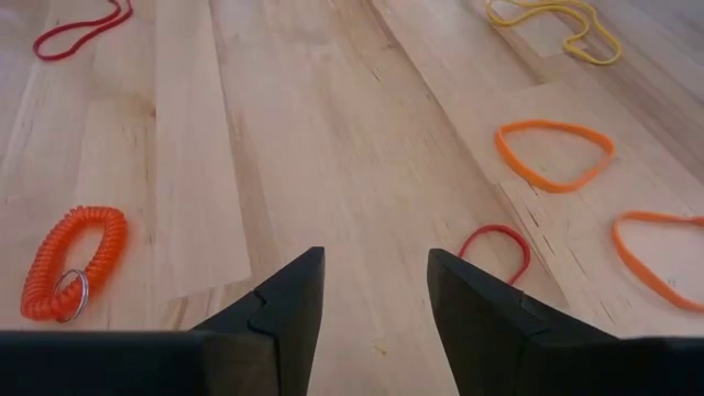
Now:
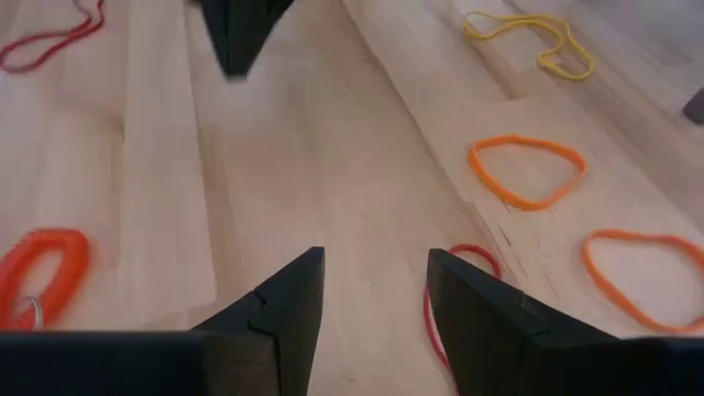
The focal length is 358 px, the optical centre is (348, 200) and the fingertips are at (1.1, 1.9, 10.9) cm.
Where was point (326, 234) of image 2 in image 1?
[354, 213]
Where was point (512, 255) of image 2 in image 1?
[540, 236]
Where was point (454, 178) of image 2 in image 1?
[480, 161]
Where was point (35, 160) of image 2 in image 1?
[73, 143]
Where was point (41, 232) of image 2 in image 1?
[82, 210]
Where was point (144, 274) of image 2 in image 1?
[180, 251]
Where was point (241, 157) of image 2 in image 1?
[270, 139]
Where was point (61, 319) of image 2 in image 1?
[105, 291]
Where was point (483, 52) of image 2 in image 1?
[507, 38]
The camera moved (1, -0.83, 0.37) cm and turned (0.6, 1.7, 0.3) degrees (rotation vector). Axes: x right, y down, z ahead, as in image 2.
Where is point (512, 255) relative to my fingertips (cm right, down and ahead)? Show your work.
In image 1: (540, 236)
Lens distortion: small
Without the rotation = (540, 236) rotated by (-0.6, -1.7, -0.3) degrees = (527, 238)
Parallax in y = 238 − 255 = -17 px
Pixels from centre = 238 − 200 = 38 px
Depth = (focal length × move down − pixels from centre × move ahead) ÷ parallax = (358 × (-0.83) − 38 × 0.37) ÷ (-17) = (-297.14 − 14.06) ÷ (-17) = -311.2 ÷ (-17) = 18.3 cm
Right of the camera = (x − centre x) × depth ÷ focal length = (512 − 348) × 18.3 ÷ 358 = 8.4 cm
Down from the camera = (y − centre y) × depth ÷ focal length = (255 − 200) × 18.3 ÷ 358 = 2.8 cm
From the fingertips = (right, down, depth) − fingertips = (8.4, 2.8, 18.3) − (1.1, 1.9, 10.9) = (7.3, 0.9, 7.4) cm
Would closing now pinch that exact spot? no
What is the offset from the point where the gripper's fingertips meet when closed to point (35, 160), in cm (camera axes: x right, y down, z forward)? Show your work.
In image 1: (73, 143)
Lens distortion: small
Without the rotation = (73, 143) rotated by (-0.6, -1.7, -0.3) degrees = (56, 147)
Parallax in x = 56 − 35 = 21 px
Pixels from centre = 56 − 348 = -292 px
Depth = (focal length × move right − pixels from centre × move ahead) ÷ parallax = (358 × 1 − (-292) × 0.37) ÷ 21 = (358 − (-108.04)) ÷ 21 = 466.04 ÷ 21 = 22.2 cm
Right of the camera ≈ -19.7 cm
Down from the camera ≈ -2.5 cm
From the fingertips = (right, down, depth) − fingertips = (-19.7, -2.5, 22.2) − (1.1, 1.9, 10.9) = (-20.8, -4.4, 11.3) cm
Would closing now pinch that exact spot? no
